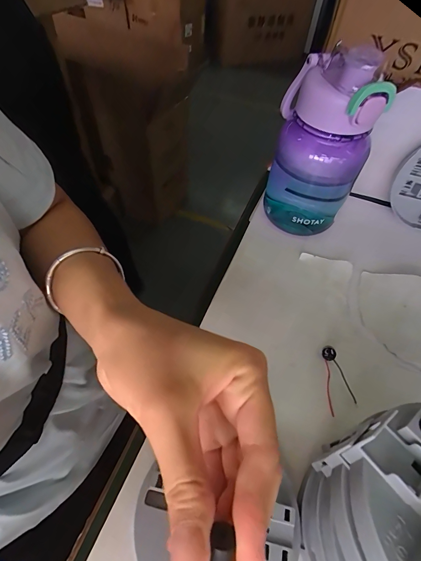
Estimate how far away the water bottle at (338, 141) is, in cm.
30.6
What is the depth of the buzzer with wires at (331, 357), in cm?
26.1
